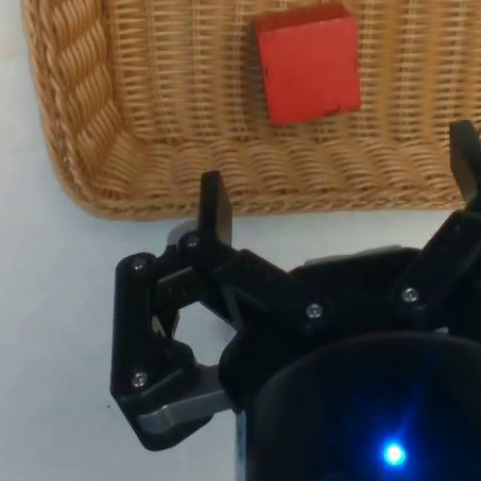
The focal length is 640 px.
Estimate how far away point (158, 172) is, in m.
0.39
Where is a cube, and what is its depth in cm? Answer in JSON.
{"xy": [308, 62], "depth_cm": 33.7}
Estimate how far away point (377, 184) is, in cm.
38.1
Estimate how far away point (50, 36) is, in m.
0.33
